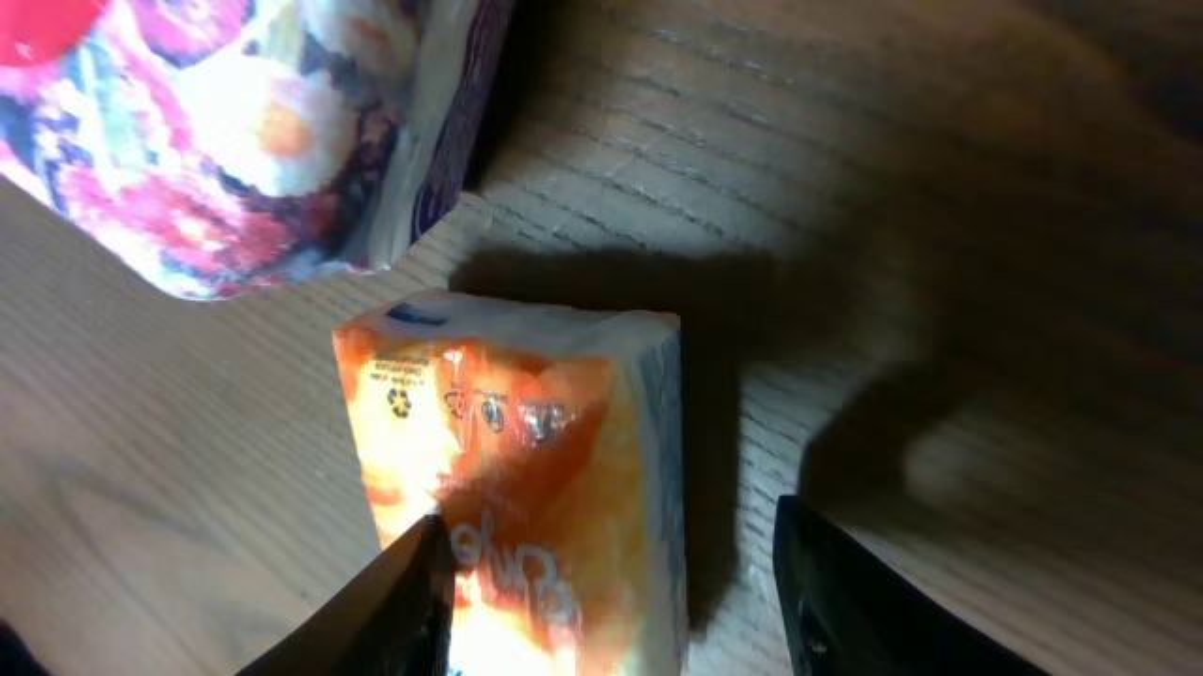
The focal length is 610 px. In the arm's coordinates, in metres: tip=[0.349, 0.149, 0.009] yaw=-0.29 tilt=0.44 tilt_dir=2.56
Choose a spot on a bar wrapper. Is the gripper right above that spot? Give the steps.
Bar wrapper: pixel (515, 397)
Spot straight below the gripper: (594, 558)
Gap right in the image ≈ -0.007 m
Gap up in the image ≈ 0.030 m
Image right, in the arm's axes = (cos(yaw), sin(yaw)) = (cos(-0.29), sin(-0.29)) = (0.958, -0.286)
Image up, in the arm's axes = (-sin(yaw), cos(yaw)) = (0.286, 0.958)
Move = gap right · image right + gap up · image up = -0.007 · (0.958, -0.286) + 0.030 · (0.286, 0.958) = (0.002, 0.031) m
Goal = tip + move = (0.349, 0.149) + (0.002, 0.031) = (0.351, 0.180) m
Distance to move = √(0.002² + 0.031²) = 0.031 m
Lined up (within 0.02 m)? 0.031 ≥ 0.02, so no
